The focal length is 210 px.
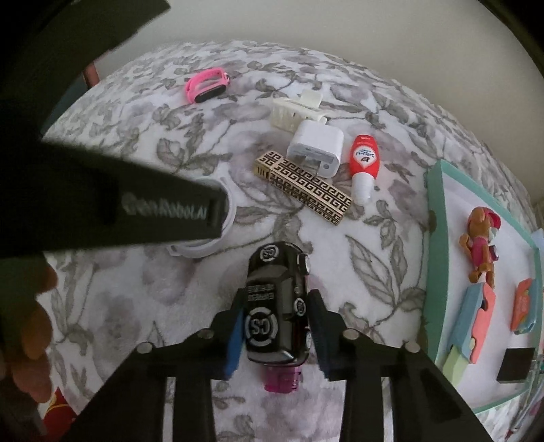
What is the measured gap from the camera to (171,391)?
10.0 cm

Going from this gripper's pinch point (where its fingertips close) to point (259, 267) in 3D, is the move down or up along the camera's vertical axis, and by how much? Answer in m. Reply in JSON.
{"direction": "up", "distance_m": 0.021}

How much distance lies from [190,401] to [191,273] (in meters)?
0.099

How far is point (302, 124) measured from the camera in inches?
6.28

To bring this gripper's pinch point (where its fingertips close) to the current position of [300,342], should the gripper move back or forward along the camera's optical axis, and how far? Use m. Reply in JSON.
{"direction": "back", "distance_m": 0.035}

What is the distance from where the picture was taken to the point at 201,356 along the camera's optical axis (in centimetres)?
6.5

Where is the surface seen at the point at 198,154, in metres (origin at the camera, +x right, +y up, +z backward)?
(-0.073, 0.080, -0.175)

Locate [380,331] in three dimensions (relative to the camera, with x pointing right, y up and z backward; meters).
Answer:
(0.073, -0.064, -0.123)

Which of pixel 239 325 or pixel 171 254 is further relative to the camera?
pixel 171 254

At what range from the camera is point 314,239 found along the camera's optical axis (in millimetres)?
147

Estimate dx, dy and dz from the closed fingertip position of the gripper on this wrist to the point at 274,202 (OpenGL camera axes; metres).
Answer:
(-0.002, 0.064, -0.028)

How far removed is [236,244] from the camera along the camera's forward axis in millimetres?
143

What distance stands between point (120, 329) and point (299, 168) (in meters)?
0.185

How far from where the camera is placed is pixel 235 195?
158 mm

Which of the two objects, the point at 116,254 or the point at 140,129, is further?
the point at 140,129

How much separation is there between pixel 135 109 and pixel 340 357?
36.8 centimetres

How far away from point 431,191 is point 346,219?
103 millimetres

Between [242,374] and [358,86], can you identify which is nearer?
[242,374]

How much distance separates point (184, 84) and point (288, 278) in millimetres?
333

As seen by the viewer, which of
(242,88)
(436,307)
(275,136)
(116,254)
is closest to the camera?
(436,307)

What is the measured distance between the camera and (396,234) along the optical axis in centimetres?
15.2

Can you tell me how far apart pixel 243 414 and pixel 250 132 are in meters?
0.236

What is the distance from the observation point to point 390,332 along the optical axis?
0.122 meters

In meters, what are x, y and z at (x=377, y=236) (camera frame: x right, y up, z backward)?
(0.080, 0.003, -0.150)

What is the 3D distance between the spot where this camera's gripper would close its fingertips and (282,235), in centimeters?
4.3

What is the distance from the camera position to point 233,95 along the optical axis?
0.218 meters

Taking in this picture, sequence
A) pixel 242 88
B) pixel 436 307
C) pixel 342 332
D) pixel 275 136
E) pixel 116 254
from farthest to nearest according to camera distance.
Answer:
1. pixel 242 88
2. pixel 275 136
3. pixel 116 254
4. pixel 436 307
5. pixel 342 332
